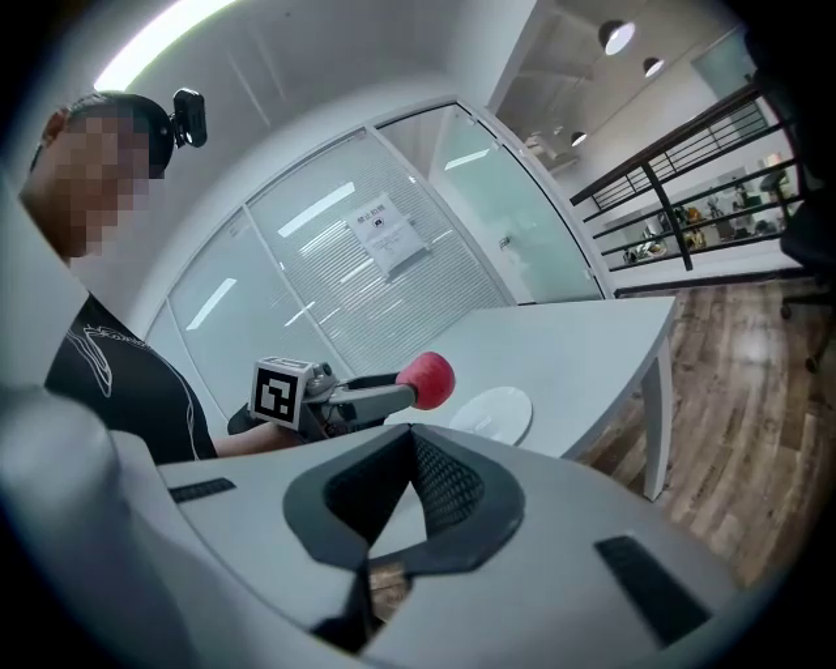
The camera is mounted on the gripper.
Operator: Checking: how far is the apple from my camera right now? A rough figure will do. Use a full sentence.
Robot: The distance between the lens and the apple is 22 cm.
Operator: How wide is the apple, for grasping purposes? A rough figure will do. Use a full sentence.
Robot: To fit around the apple, the fingers should spread 5 cm.
